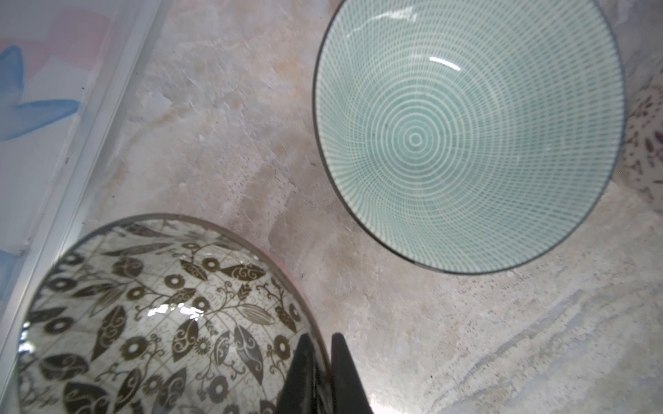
the spot at x=322, y=85–the dark floral bowl at pixel x=143, y=323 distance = 13 centimeters
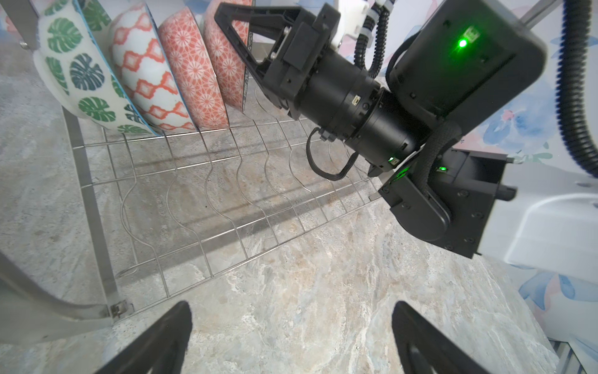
the spot at x=540, y=189–the lattice bowl at pixel x=145, y=74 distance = 30 centimeters
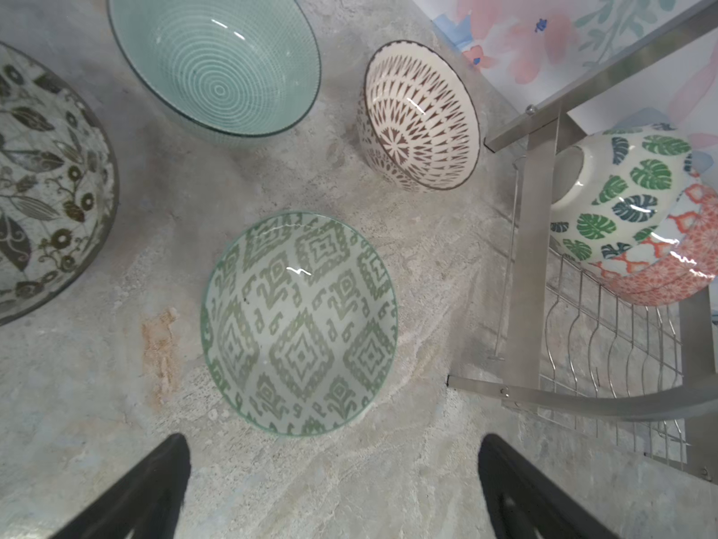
the green geometric bowl at pixel x=300, y=321–the spot at x=260, y=346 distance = 3 centimeters
